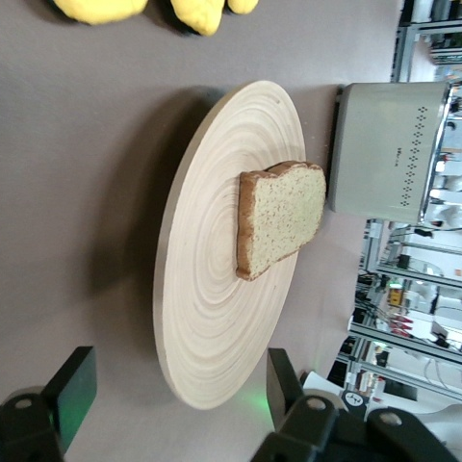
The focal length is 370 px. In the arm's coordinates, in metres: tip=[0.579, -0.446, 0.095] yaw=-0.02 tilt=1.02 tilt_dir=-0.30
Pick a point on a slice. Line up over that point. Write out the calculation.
Slice: pixel (281, 197)
Going straight down, the gripper lands at: (42, 316)
Error right in the picture: about 0.265 m
Error up in the picture: about 0.020 m
Picture right, in the arm's axes = (cos(yaw), sin(yaw)) = (cos(-0.02), sin(-0.02)) = (1.000, -0.020)
Picture up, in the arm's axes = (-sin(yaw), cos(yaw)) = (0.020, 1.000)
Move = error right * picture right + error up * picture up = 0.265 * (1.000, -0.020) + 0.020 * (0.020, 1.000) = (0.265, 0.015) m
Target = tip + move = (0.579, -0.446) + (0.265, 0.015) = (0.844, -0.431) m
Length of the move = sqrt(0.265^2 + 0.015^2) = 0.265 m
Lined up already (within 0.02 m)? 0.265 >= 0.02, so no
